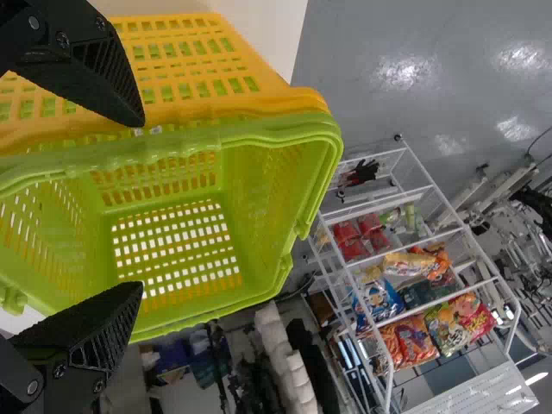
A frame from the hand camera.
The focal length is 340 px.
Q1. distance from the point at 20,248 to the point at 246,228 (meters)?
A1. 0.285 m

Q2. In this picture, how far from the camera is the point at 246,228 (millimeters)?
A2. 499 mm

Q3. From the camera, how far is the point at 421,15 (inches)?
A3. 53.0 in

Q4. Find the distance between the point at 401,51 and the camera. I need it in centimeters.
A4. 147.0 cm

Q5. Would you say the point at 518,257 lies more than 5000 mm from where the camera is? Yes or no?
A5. no

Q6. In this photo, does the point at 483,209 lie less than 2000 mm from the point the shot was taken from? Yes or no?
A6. no

